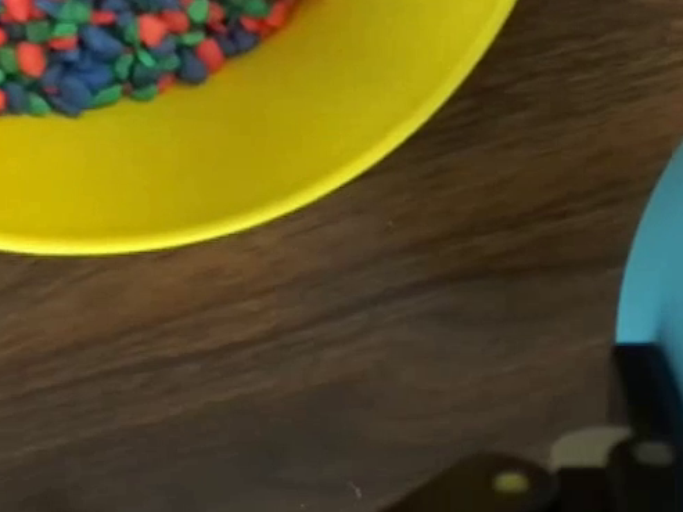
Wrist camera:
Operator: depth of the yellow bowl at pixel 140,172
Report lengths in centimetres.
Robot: Roughly 20.2 centimetres.
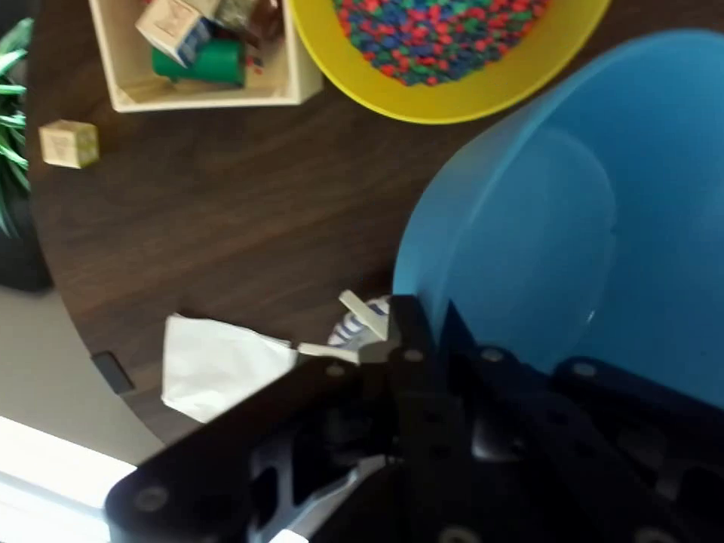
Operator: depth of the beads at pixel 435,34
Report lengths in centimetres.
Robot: Roughly 33.8 centimetres.
